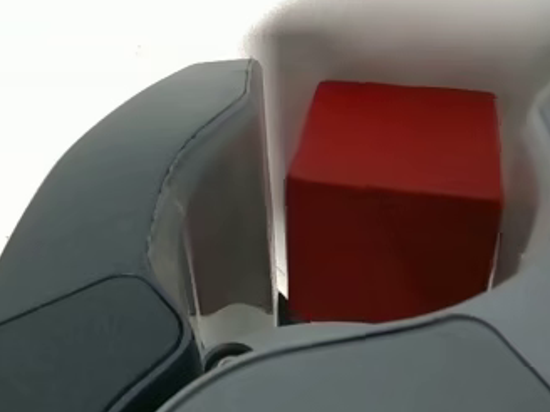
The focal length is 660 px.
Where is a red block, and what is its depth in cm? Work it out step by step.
Position in the image: (393, 228)
Edges: (285, 200), (502, 200)
Size in pixels = 502 − 285 = 217 px
Physical size ≈ 3.9 cm
Depth = focal length × physical size / size in pixels = 660 × 3.9 / 217 = 11.9 cm
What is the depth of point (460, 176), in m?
0.120
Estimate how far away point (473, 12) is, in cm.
14.0
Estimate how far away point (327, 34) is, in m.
0.151
